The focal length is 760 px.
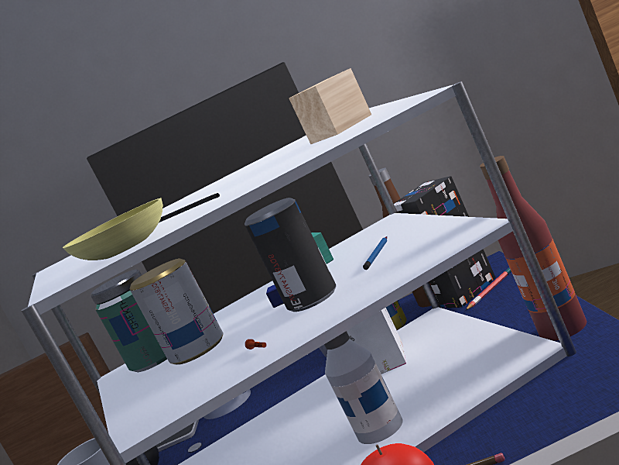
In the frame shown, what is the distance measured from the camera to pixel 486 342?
0.977m

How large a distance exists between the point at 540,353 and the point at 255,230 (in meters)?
0.362

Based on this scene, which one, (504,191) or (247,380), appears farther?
(504,191)

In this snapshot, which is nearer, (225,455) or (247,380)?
(247,380)

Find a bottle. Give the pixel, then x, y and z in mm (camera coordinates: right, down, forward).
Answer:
(545, 259), at (279, 32, 896)

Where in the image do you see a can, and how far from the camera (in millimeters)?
(176, 311), 883 millimeters

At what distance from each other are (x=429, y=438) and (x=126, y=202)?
66.11 inches

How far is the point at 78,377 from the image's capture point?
2.734m

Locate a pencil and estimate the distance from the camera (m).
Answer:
[489, 288], 1.163 m

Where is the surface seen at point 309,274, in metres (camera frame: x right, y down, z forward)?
(0.000, 0.049, 0.870)

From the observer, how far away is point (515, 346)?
93.1 cm

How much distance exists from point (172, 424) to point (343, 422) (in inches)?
11.15

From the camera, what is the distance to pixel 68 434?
276.6 cm

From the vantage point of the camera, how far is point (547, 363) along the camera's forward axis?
0.867m

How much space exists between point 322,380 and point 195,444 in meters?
0.213

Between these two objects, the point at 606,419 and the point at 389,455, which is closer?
the point at 606,419

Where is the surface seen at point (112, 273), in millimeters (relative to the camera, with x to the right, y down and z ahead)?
(-185, 39, 708)

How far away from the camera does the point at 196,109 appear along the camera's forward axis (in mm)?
2291

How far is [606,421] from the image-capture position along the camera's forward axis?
0.496 m

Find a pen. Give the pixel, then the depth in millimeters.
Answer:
[374, 253], 950 millimeters

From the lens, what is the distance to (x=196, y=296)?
901mm
